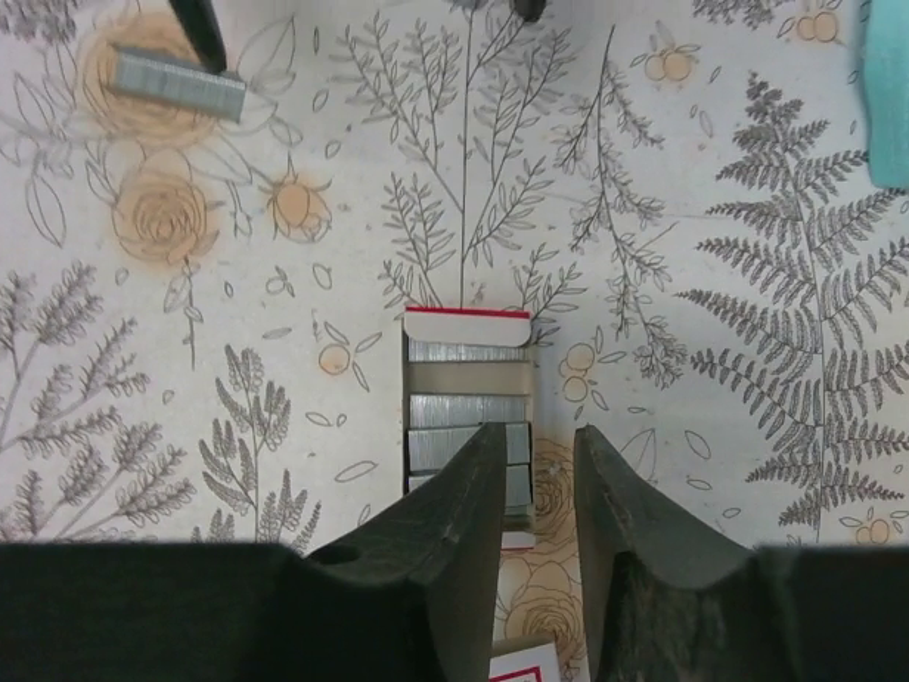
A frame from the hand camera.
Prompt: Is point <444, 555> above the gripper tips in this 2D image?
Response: No.

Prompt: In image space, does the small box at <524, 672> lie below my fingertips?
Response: Yes.

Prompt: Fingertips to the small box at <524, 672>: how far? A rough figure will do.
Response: 9 cm.

